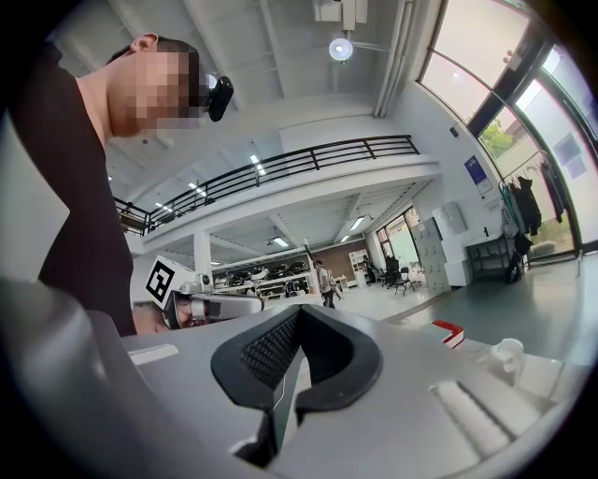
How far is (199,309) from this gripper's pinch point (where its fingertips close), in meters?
0.187

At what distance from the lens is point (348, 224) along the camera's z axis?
4.948 meters

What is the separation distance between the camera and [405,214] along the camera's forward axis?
434.5cm

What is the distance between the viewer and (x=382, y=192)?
11.160 feet

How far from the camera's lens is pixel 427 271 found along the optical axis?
291.7 cm

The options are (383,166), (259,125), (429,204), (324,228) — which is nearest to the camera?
(383,166)

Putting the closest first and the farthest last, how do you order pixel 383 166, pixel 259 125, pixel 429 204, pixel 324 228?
1. pixel 383 166
2. pixel 429 204
3. pixel 259 125
4. pixel 324 228

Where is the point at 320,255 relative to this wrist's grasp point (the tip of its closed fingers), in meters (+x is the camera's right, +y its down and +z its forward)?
(0.828, 0.839, 6.153)

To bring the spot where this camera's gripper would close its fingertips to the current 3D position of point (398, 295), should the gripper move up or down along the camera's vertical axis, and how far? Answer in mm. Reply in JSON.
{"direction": "down", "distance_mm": 1760}

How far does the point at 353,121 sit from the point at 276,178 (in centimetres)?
289.1

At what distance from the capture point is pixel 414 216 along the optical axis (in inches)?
154.82

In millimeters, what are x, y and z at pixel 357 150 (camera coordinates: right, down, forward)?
(1284, -1982, 2850)

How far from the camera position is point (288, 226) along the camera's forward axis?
165.88 inches

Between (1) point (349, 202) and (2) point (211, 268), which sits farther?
(1) point (349, 202)

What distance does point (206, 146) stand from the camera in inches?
138.14

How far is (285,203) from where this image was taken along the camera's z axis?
2461 mm

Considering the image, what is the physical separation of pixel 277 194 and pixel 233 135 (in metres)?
2.902

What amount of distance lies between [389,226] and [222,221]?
19.998ft

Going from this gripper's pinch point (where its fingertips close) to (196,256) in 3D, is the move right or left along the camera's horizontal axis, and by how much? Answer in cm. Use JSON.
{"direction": "left", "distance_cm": 211.5}

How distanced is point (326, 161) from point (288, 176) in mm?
897

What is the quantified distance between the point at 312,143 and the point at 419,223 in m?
3.443

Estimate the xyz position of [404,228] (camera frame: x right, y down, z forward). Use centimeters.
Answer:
(379.0, -26.8, 456.8)

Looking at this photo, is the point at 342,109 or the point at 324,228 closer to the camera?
the point at 342,109

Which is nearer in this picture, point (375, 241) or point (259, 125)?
point (259, 125)

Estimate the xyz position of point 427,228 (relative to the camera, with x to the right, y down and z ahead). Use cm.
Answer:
(300.9, -17.3, 272.5)

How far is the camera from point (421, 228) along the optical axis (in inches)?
115.24

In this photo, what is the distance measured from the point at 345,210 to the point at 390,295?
10.083 feet
